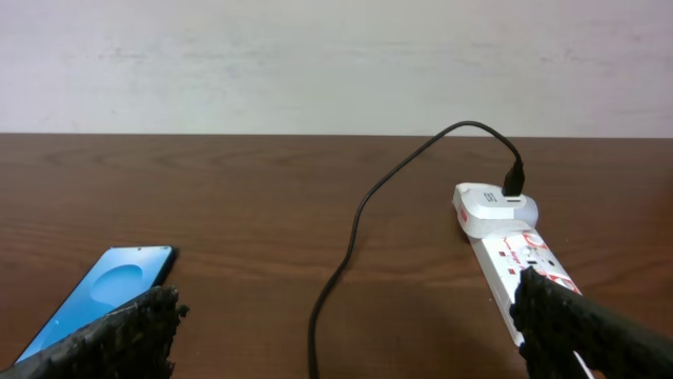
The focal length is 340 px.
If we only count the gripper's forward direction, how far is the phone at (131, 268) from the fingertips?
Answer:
19.4 cm
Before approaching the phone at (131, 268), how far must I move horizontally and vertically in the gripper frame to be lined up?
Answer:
19.7 cm to the left / 13.7 cm down
